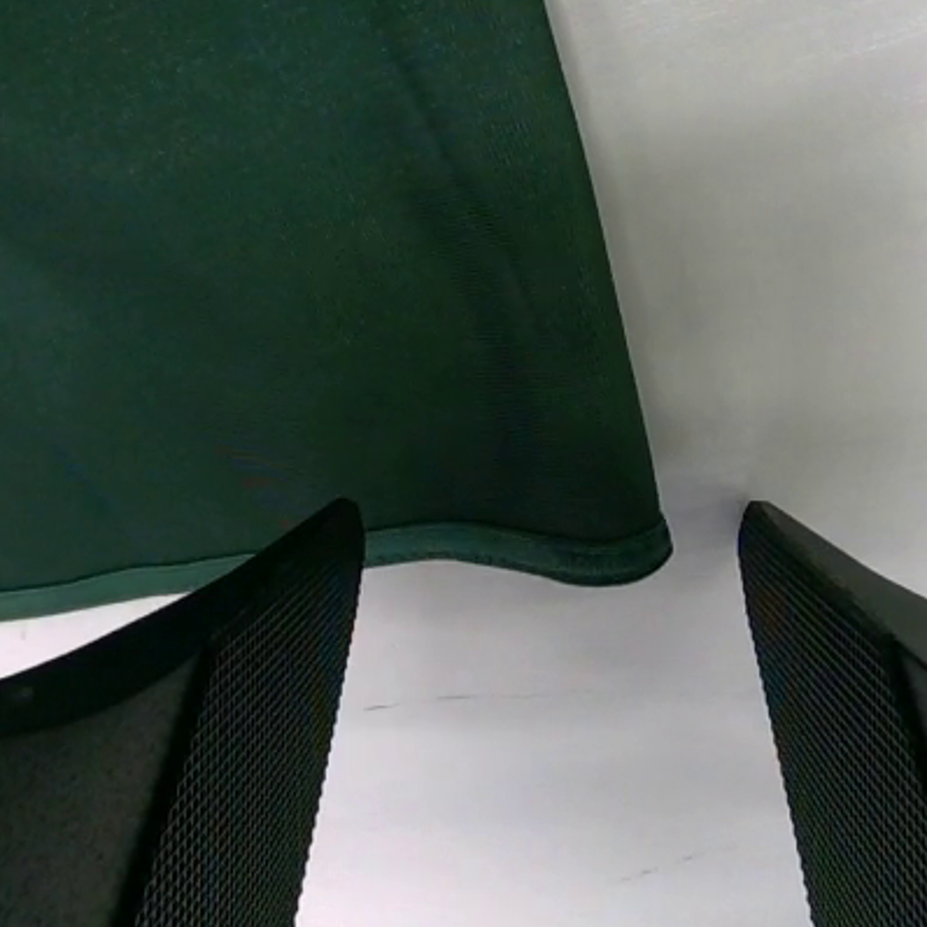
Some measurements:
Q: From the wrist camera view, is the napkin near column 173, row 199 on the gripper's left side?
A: Yep
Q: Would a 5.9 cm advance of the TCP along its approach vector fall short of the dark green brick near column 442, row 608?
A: Dark green brick not visible
